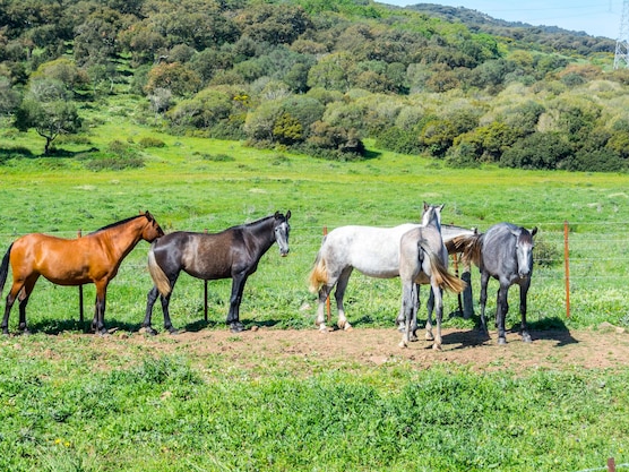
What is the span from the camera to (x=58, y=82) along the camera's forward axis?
7332 cm

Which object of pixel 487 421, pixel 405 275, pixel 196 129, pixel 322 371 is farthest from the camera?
pixel 196 129

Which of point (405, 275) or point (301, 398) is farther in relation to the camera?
point (405, 275)

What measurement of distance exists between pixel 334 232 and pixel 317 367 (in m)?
3.37

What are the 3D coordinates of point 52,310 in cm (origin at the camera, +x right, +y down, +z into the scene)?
(-519, 148, 1437)

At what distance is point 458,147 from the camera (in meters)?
57.8

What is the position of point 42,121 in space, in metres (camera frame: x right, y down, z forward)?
(-20.61, -8.66, 54.90)

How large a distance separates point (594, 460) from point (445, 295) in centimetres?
871

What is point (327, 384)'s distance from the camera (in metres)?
9.02

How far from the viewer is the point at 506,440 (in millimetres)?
7288

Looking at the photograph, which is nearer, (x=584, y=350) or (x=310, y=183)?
(x=584, y=350)

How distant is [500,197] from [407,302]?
1028 inches

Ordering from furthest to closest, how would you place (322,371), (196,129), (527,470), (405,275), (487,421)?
1. (196,129)
2. (405,275)
3. (322,371)
4. (487,421)
5. (527,470)

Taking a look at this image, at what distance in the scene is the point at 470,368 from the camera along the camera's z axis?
1009 cm

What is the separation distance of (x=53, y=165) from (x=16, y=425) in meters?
44.4

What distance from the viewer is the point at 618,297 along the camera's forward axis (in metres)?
14.7

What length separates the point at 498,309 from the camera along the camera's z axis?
461 inches

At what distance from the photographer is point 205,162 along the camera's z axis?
170ft

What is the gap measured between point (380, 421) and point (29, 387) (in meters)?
4.38

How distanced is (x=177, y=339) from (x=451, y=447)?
6271 mm

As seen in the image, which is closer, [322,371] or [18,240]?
[322,371]

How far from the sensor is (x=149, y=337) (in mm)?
12209

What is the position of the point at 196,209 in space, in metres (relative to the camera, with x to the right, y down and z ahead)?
(-5.19, -1.14, 31.87)
